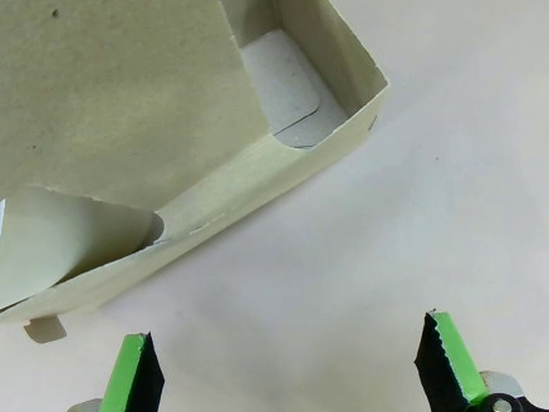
- Work out how far pixel (x=539, y=43) is from the camera's viewpoint.
Options: 23 cm | 43 cm
- 23 cm
- Give an estimate of the distance between pixel (x=317, y=119) and pixel (x=539, y=43).
Options: 32 cm | 70 cm | 15 cm | 153 cm
- 15 cm
- What's the distance from my viewpoint to pixel (x=385, y=290)?
Options: 13 cm | 23 cm
- 23 cm
- What's the depth of pixel (x=334, y=411) in this frame?
Options: 15 cm | 10 cm | 23 cm | 6 cm
- 23 cm
- Find the depth of pixel (x=200, y=325).
Options: 121 cm | 24 cm | 71 cm | 41 cm
- 24 cm
- Estimate depth: pixel (x=317, y=119).
Options: 14 cm | 5 cm | 24 cm | 8 cm
- 24 cm
